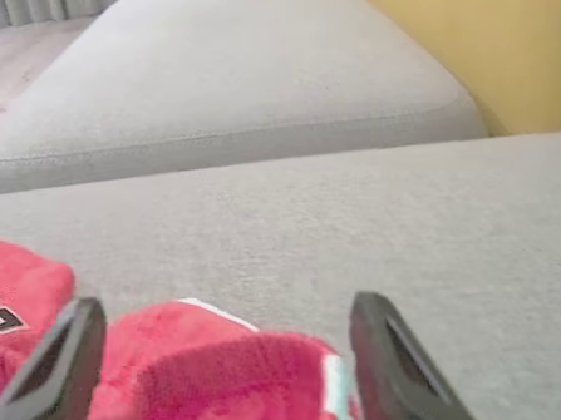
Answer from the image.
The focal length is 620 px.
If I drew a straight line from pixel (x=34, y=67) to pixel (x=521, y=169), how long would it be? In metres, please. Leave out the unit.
2.502
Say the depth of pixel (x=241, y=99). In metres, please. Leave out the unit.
0.660
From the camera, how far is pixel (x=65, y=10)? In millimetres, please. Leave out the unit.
3566
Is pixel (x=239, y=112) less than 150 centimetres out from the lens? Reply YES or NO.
YES
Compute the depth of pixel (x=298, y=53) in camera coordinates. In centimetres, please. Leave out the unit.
76.3
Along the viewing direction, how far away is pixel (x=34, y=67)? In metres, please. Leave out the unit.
2.530
